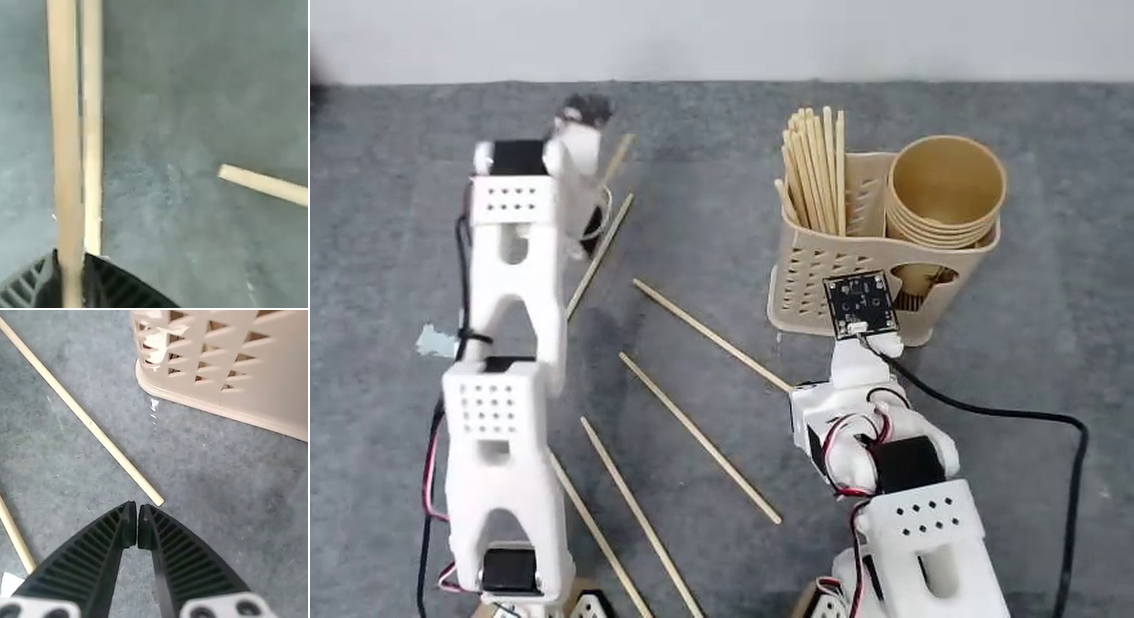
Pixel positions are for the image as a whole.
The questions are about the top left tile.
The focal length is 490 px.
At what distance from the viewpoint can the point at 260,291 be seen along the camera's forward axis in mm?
179

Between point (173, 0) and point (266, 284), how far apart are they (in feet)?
0.335

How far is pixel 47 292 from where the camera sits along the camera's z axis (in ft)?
0.353

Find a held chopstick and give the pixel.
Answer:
[63,88]

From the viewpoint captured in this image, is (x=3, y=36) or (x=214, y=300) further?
(x=214, y=300)

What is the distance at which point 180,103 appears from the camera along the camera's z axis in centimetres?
16.0

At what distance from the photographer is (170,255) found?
17.3 cm

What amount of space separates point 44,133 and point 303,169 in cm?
8.6

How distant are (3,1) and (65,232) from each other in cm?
7.6

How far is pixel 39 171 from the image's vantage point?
163 mm

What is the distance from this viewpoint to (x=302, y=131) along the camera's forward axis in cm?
16.5

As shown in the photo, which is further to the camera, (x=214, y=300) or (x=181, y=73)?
(x=214, y=300)

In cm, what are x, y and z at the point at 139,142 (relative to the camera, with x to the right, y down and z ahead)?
(-0.5, -0.4, 16.3)

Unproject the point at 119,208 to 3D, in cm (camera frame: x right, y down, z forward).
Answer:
(-1.2, 1.9, 16.8)

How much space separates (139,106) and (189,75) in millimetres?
18

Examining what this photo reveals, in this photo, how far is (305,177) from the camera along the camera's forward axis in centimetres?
16.9

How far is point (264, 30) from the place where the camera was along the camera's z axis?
15.6cm
